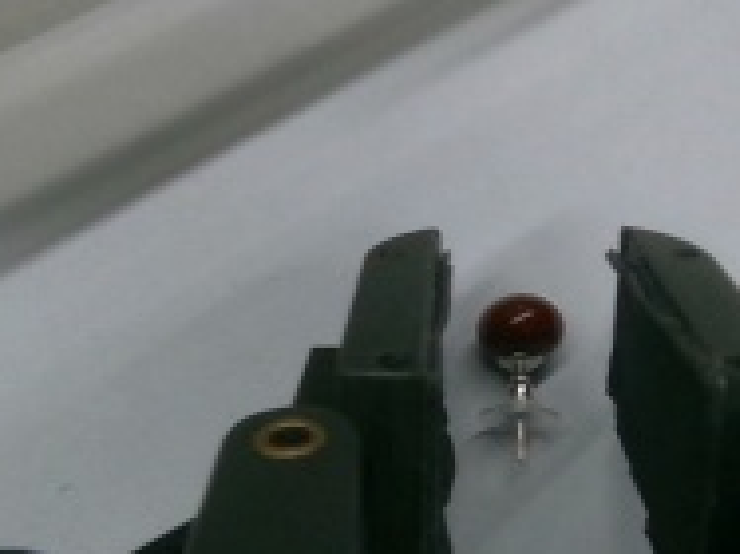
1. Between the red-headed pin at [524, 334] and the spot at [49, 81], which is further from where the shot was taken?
The spot at [49, 81].
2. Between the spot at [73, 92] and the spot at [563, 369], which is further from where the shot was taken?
The spot at [73, 92].
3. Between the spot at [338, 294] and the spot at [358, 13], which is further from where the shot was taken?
The spot at [358, 13].
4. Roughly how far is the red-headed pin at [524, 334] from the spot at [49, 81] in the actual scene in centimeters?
8.5 centimetres.
